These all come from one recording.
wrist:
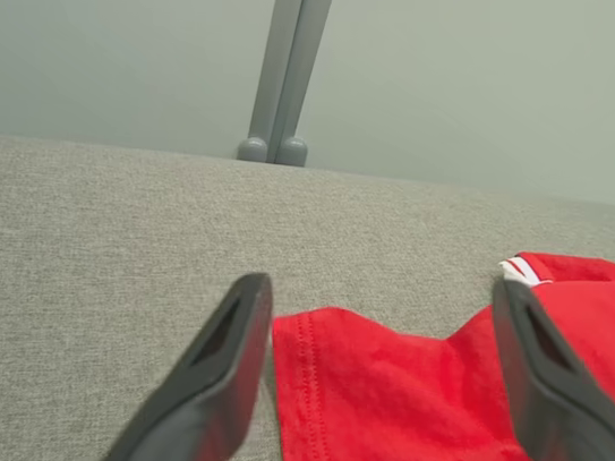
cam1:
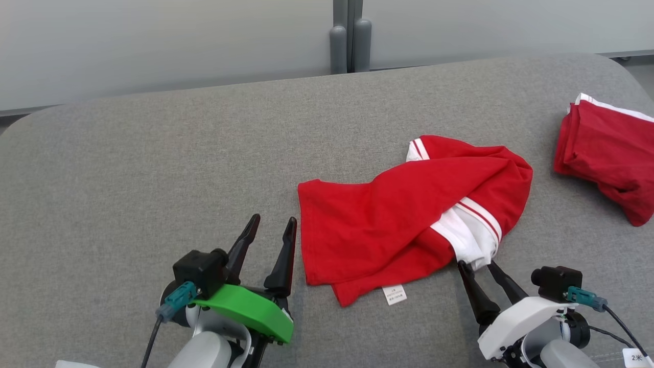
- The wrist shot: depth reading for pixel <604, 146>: 92.5 centimetres
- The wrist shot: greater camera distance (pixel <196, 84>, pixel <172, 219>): Pixel <196, 84>
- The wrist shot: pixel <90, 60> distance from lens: 59.6 centimetres
